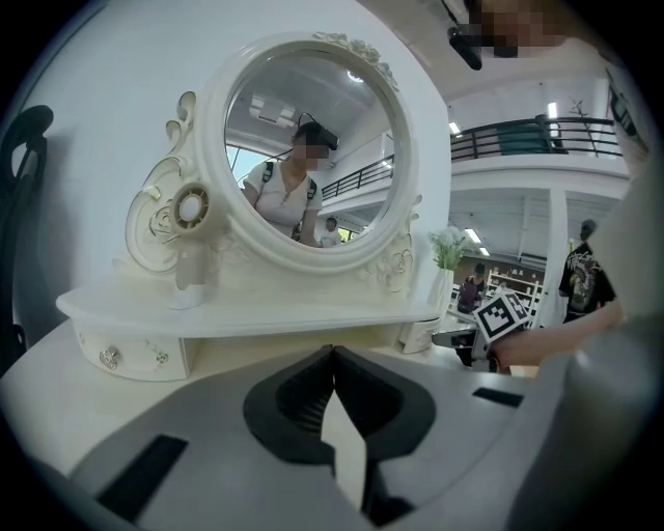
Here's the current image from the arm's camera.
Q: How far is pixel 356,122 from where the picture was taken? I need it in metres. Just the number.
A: 3.184
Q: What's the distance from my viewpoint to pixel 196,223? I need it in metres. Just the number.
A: 0.149
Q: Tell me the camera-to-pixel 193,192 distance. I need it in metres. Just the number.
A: 0.145
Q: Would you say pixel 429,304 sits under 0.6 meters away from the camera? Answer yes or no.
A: yes
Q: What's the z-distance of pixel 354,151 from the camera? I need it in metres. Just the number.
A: 3.957
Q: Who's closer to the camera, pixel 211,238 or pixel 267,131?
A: pixel 211,238
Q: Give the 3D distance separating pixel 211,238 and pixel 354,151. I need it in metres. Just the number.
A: 5.111
